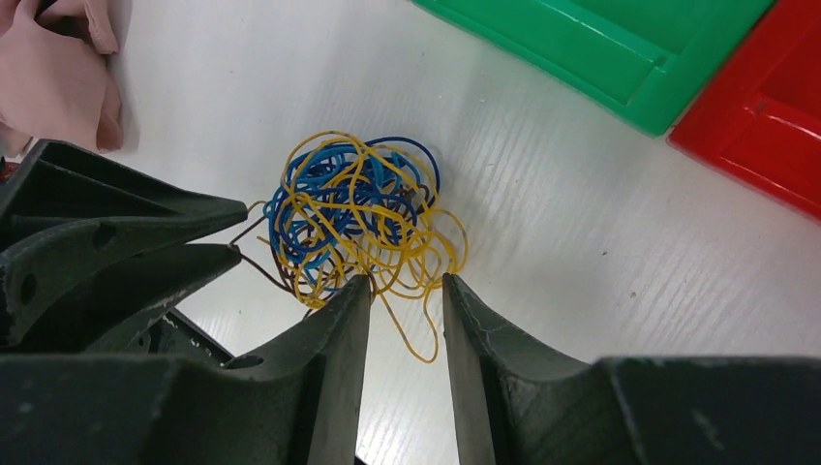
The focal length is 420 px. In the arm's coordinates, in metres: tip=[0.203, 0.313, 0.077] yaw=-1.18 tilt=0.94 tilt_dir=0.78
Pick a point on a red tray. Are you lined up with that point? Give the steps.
Red tray: at (747, 130)
Where the gripper would land, going straight down: (467, 262)
Gap right in the image ≈ 0.102 m
Gap up in the image ≈ 0.049 m
Image right, in the arm's axes = (cos(yaw), sin(yaw)) = (cos(-1.18), sin(-1.18)) = (0.381, -0.925)
Image up, in the arm's axes = (-sin(yaw), cos(yaw)) = (0.925, 0.381)
Move = gap right · image right + gap up · image up = 0.102 · (0.381, -0.925) + 0.049 · (0.925, 0.381) = (0.084, -0.076) m
Target = tip + move = (0.203, 0.313) + (0.084, -0.076) = (0.287, 0.237) m
Distance to move = √(0.084² + (-0.076)²) = 0.113 m
Lined up (within 0.02 m)? 0.113 ≥ 0.02, so no
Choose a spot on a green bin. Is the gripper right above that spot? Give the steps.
Green bin: at (637, 50)
Where the gripper would land, going straight down: (467, 262)
Gap right in the image ≈ 0.072 m
Gap up in the image ≈ 0.076 m
Image right, in the arm's axes = (cos(yaw), sin(yaw)) = (cos(-1.18), sin(-1.18)) = (0.381, -0.925)
Image up, in the arm's axes = (-sin(yaw), cos(yaw)) = (0.925, 0.381)
Move = gap right · image right + gap up · image up = 0.072 · (0.381, -0.925) + 0.076 · (0.925, 0.381) = (0.098, -0.038) m
Target = tip + move = (0.203, 0.313) + (0.098, -0.038) = (0.301, 0.275) m
Distance to move = √(0.098² + (-0.038)²) = 0.105 m
Lined up (within 0.02 m)? 0.105 ≥ 0.02, so no
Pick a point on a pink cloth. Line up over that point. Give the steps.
Pink cloth: at (61, 104)
Where the gripper would land, going straight down: (467, 262)
Gap right in the image ≈ -0.286 m
Gap up in the image ≈ 0.102 m
Image right, in the arm's axes = (cos(yaw), sin(yaw)) = (cos(-1.18), sin(-1.18)) = (0.381, -0.925)
Image up, in the arm's axes = (-sin(yaw), cos(yaw)) = (0.925, 0.381)
Move = gap right · image right + gap up · image up = -0.286 · (0.381, -0.925) + 0.102 · (0.925, 0.381) = (-0.015, 0.303) m
Target = tip + move = (0.203, 0.313) + (-0.015, 0.303) = (0.188, 0.616) m
Distance to move = √((-0.015)² + 0.303²) = 0.303 m
Lined up before moving (within 0.02 m)? 0.303 ≥ 0.02, so no
